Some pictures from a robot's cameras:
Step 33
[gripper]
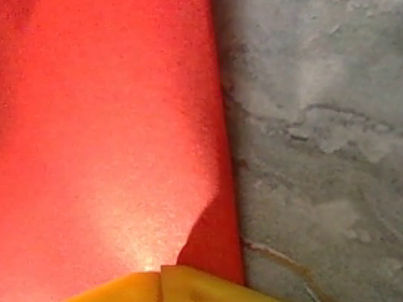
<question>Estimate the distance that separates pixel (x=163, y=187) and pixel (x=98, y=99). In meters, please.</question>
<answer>0.018</answer>
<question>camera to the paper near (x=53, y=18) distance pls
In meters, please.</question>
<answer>0.092</answer>
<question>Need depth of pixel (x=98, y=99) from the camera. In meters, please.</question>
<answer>0.091</answer>
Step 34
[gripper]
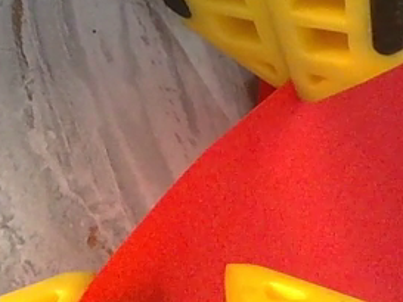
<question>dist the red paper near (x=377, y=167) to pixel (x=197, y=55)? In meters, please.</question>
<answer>0.058</answer>
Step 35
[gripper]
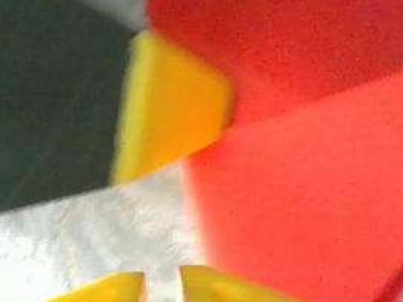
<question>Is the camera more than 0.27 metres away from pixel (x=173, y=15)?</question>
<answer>Nope.</answer>
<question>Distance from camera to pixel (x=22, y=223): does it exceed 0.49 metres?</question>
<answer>Nope.</answer>
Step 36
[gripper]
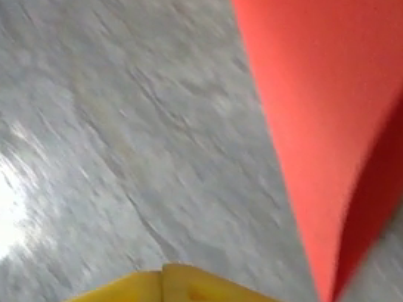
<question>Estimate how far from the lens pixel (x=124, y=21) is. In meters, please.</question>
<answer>0.145</answer>
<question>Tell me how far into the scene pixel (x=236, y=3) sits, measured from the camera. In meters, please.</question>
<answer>0.122</answer>
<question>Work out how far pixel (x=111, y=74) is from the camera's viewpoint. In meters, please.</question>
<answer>0.153</answer>
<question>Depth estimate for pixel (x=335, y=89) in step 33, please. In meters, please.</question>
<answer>0.067</answer>
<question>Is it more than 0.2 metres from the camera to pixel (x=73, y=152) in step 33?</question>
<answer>Nope.</answer>
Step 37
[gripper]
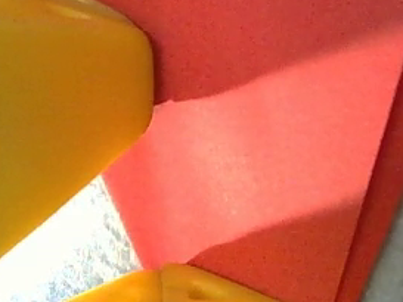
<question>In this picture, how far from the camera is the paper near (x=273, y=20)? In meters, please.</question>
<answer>0.065</answer>
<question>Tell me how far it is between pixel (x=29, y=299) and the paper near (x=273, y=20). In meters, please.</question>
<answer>0.101</answer>
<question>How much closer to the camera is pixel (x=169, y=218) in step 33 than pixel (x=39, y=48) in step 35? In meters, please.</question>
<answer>0.028</answer>
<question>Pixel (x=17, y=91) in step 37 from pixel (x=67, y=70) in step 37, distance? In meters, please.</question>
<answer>0.007</answer>
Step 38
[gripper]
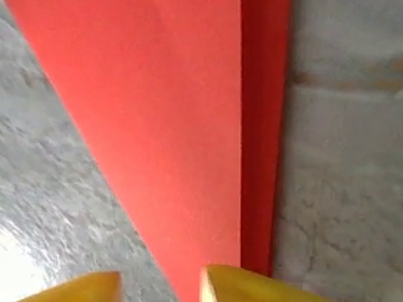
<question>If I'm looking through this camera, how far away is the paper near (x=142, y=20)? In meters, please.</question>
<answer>0.108</answer>
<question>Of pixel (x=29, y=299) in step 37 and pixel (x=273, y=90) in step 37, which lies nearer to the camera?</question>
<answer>pixel (x=273, y=90) in step 37</answer>
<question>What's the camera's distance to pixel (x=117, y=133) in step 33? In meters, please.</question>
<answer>0.091</answer>
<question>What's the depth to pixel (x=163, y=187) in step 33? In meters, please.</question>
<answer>0.088</answer>
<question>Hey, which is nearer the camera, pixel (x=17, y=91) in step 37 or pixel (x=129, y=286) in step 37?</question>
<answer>pixel (x=17, y=91) in step 37</answer>
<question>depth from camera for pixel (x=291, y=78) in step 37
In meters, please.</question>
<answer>0.067</answer>
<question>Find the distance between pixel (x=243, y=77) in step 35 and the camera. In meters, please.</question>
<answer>0.153</answer>
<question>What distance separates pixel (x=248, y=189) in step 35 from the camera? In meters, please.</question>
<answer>0.155</answer>
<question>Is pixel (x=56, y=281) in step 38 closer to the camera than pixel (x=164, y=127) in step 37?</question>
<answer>Nope.</answer>
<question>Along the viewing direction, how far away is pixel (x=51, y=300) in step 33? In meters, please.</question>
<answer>0.125</answer>
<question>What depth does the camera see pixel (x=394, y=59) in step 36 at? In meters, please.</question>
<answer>0.102</answer>
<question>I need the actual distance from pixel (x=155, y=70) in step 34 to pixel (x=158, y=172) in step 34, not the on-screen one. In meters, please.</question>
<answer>0.028</answer>
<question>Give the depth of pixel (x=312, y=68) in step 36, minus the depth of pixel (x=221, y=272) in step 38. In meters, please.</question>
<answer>0.022</answer>
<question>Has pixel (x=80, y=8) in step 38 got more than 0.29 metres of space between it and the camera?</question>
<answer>Nope.</answer>
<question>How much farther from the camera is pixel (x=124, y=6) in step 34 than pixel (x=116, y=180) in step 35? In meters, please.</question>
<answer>0.026</answer>
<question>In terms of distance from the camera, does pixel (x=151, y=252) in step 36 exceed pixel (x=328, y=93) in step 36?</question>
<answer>Yep.</answer>
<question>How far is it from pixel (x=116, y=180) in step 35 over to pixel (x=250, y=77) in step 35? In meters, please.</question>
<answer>0.047</answer>
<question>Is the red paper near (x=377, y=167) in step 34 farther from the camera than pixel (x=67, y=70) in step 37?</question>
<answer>Yep.</answer>
